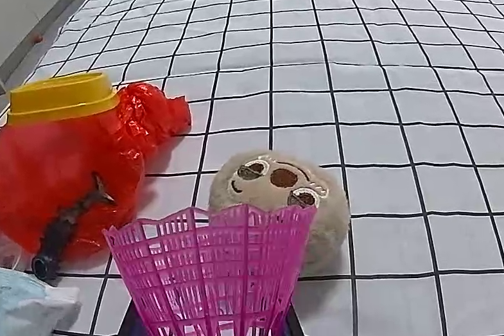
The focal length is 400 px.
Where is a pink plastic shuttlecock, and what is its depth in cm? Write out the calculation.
Position in the image: (208, 281)
Edges: (128, 290), (282, 330)
Size in the image = √((282 - 128)² + (330 - 290)²) = 159 px
Actual size ≈ 4.1 cm
Depth = focal length · actual size / size in the image = 400 · 4.1 / 159 = 10.3 cm
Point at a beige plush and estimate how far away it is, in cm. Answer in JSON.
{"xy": [269, 180], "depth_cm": 19.5}
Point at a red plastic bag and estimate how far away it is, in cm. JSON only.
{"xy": [45, 166], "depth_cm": 21.8}
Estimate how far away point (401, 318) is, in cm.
17.6
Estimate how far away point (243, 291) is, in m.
0.096
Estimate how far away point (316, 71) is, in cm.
30.0
